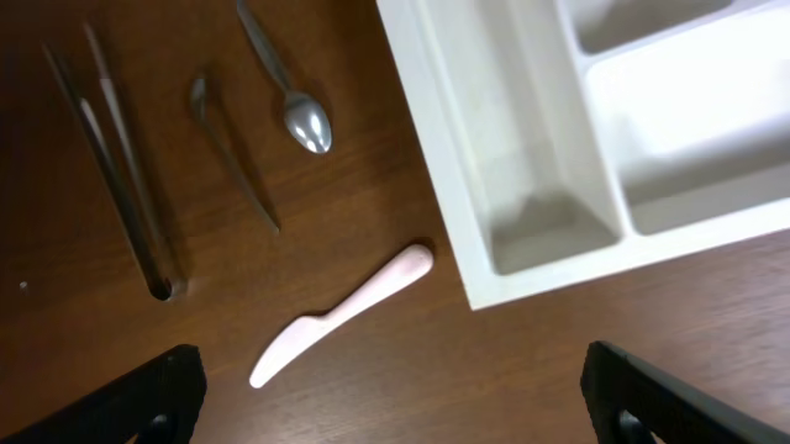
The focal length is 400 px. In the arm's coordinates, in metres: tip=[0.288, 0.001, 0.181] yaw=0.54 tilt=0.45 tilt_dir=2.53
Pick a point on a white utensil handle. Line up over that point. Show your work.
White utensil handle: at (410, 265)
Where the gripper would land: (447, 258)
Gap right in the image ~ -0.025 m
Gap up in the image ~ -0.005 m
Image right, in the arm's axes = (cos(yaw), sin(yaw)) = (cos(0.54), sin(0.54)) = (0.858, 0.514)
Image up, in the arm's axes = (-sin(yaw), cos(yaw)) = (-0.514, 0.858)
Move = gap right * image right + gap up * image up = -0.025 * (0.858, 0.514) + (-0.005) * (-0.514, 0.858) = (-0.019, -0.017) m
New position = tip + move = (0.288, 0.001) + (-0.019, -0.017) = (0.269, -0.016) m
Length of the move = sqrt((-0.019)**2 + (-0.017)**2) = 0.025 m
Lined up to begin with (within 0.02 m)? 0.025 >= 0.02, so no
